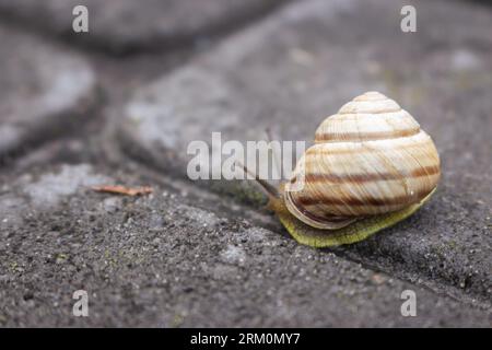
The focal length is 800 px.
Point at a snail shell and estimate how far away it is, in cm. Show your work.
Position in the image: (363, 165)
Edge pixels: (288, 209), (422, 130)
Size in the image = sqrt((422 - 288)**2 + (209 - 130)**2) = 156 px
Real size ~ 3.0 cm
Distance from the camera = focal length * real size / size in the image = 800 * 3.0 / 156 = 15.4 cm
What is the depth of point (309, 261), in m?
0.145
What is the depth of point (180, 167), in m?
0.180
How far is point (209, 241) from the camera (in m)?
0.151
